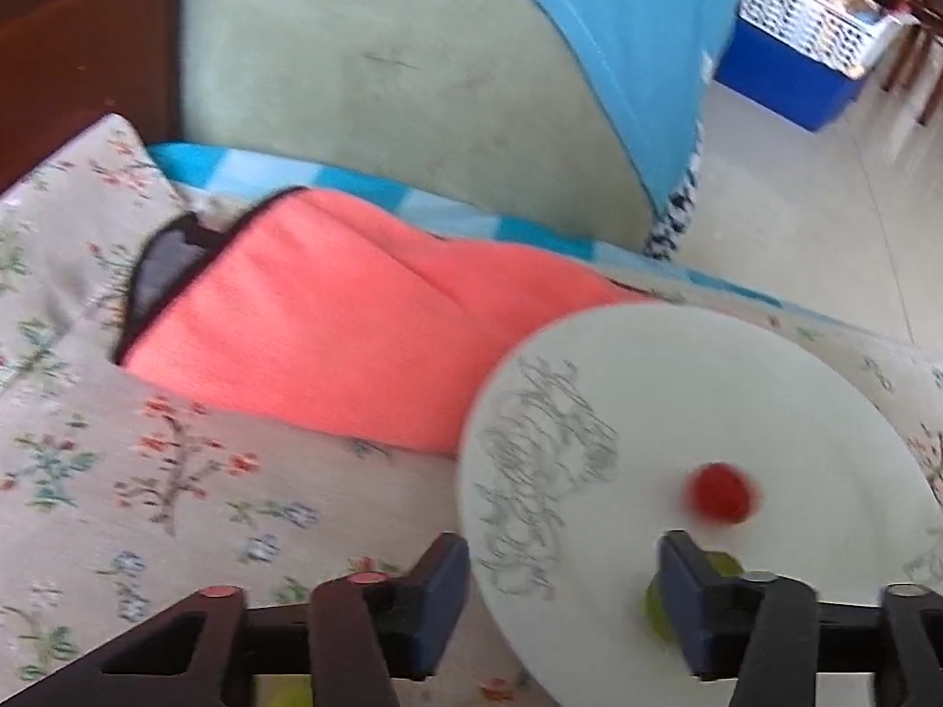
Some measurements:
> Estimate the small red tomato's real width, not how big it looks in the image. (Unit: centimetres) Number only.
2.7
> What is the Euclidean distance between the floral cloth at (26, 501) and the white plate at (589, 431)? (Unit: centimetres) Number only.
21.2
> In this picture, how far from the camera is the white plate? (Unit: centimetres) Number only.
25.5
